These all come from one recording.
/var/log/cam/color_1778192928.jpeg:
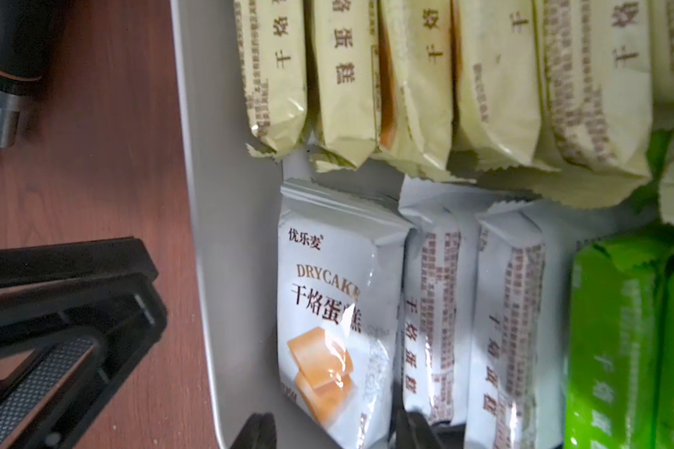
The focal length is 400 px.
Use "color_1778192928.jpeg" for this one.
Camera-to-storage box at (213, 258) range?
12 centimeters
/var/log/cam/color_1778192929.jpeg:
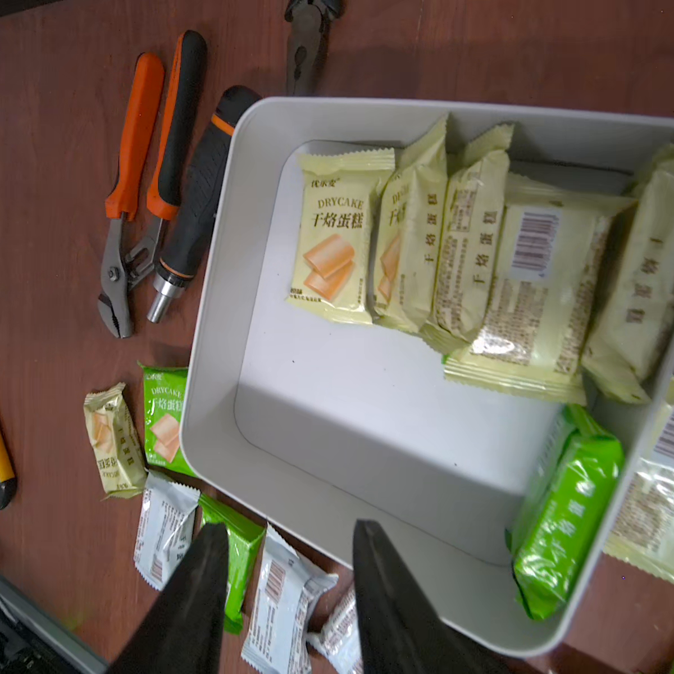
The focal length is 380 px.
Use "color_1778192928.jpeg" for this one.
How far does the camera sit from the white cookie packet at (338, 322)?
12 centimeters
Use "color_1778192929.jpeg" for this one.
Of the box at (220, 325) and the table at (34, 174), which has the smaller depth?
The box
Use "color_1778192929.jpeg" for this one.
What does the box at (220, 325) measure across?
20 centimeters
